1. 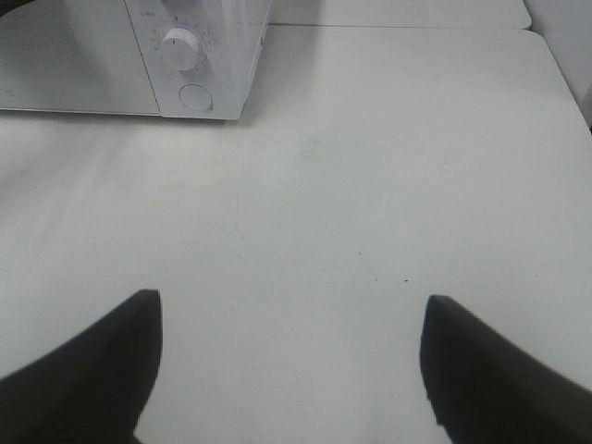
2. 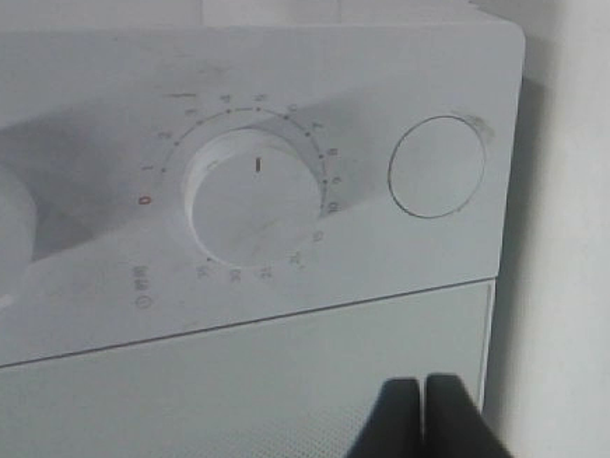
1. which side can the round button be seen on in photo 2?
Right
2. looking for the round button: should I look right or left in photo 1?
Left
